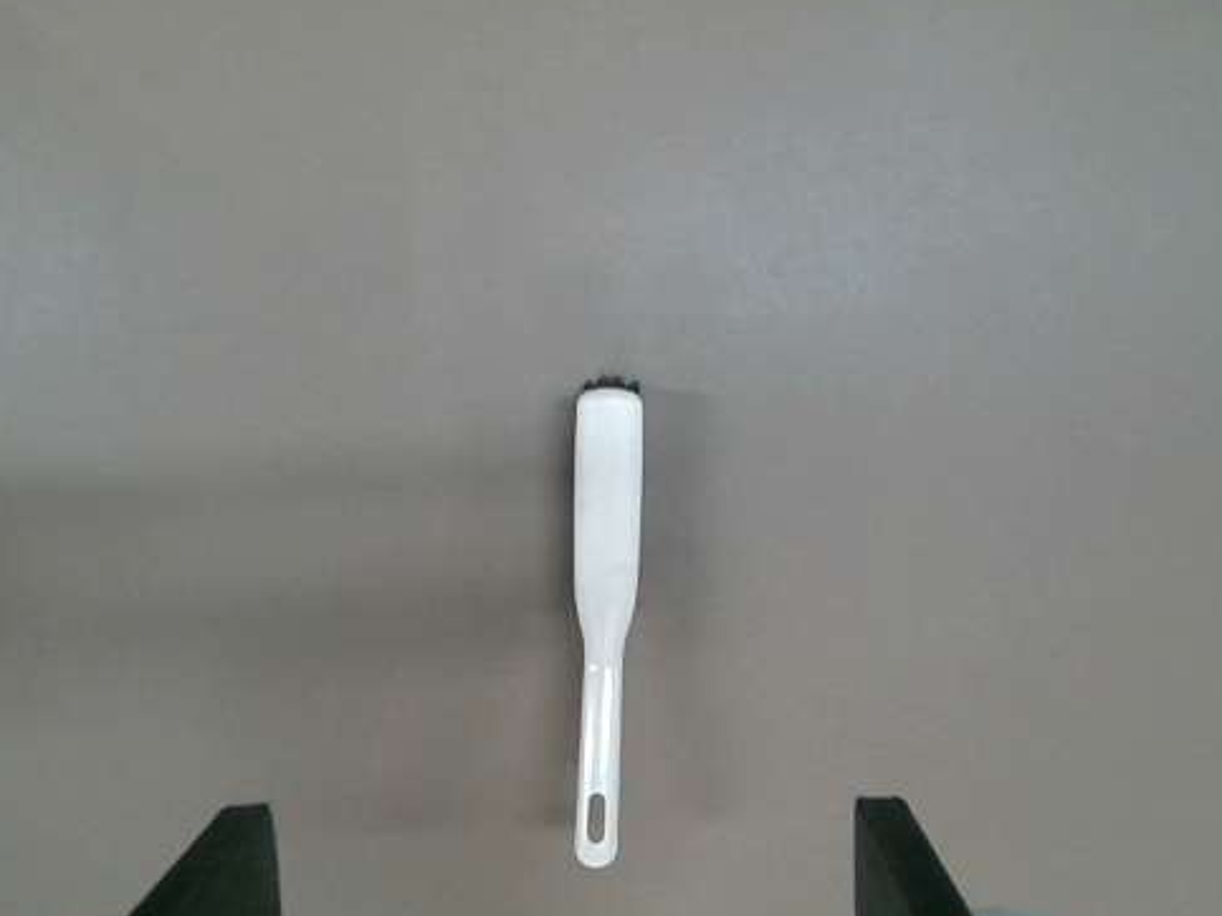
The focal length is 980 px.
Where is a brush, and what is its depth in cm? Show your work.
Position in the image: (608, 532)
Edge pixels: (608, 385), (608, 864)
Size in pixels = 864 − 385 = 479 px
Actual size ≈ 28.1 cm
Depth = focal length × actual size / size in pixels = 980 × 28.1 / 479 = 57.5 cm
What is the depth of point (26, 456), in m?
0.617
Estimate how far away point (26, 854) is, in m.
0.651
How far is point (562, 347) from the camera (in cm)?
60.4
